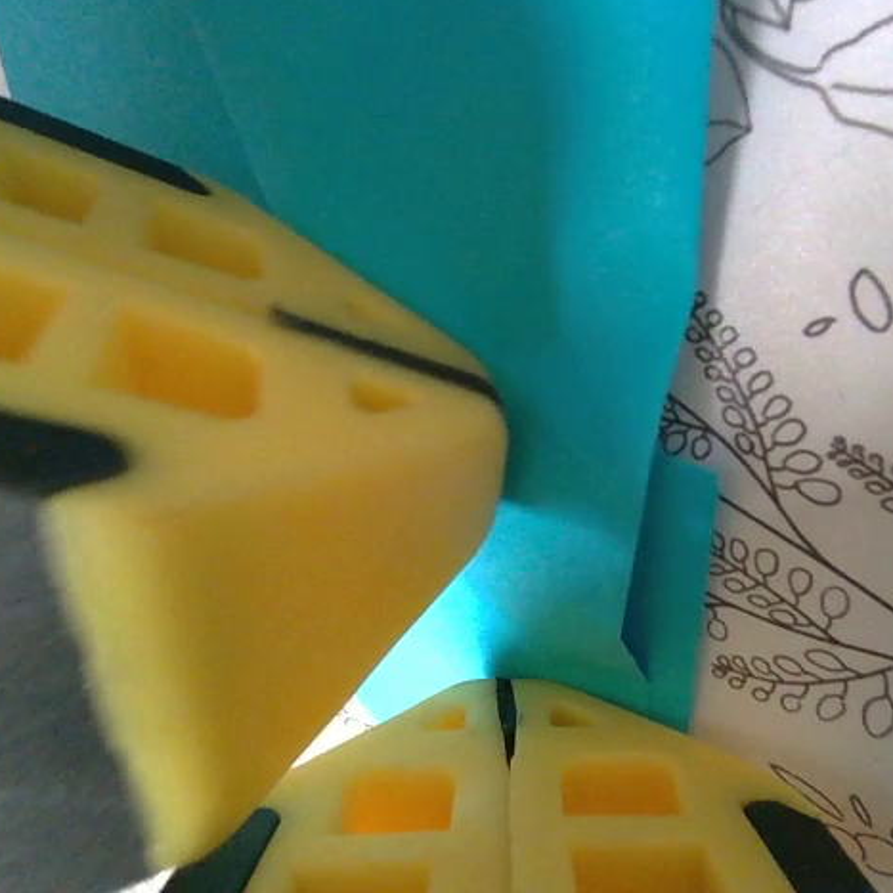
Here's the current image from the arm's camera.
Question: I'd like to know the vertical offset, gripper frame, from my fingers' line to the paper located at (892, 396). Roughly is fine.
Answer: up by 5 centimetres

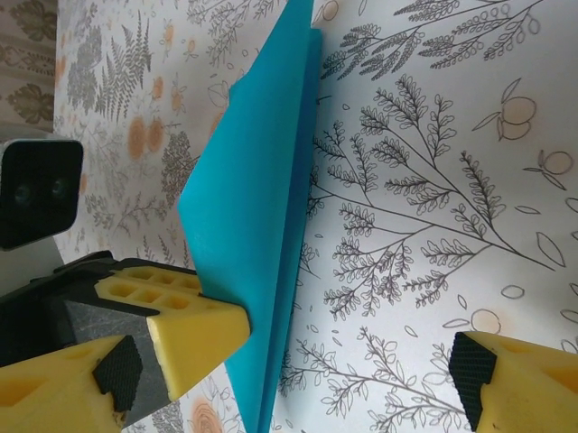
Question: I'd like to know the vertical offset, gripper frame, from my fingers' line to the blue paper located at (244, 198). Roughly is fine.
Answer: up by 2 centimetres

